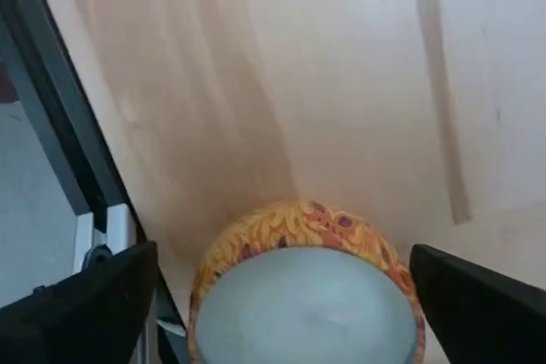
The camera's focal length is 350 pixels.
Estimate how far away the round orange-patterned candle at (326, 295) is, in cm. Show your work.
Actual size ≈ 5.9 cm
Edge pixels: (190, 295), (416, 295)
Size in pixels = 416 − 190 = 226 px
Distance = focal length × actual size ÷ size in pixels = 350 × 5.9 ÷ 226 = 9.1 cm
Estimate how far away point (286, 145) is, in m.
0.10
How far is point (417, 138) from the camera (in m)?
0.10
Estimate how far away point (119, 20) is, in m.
0.10
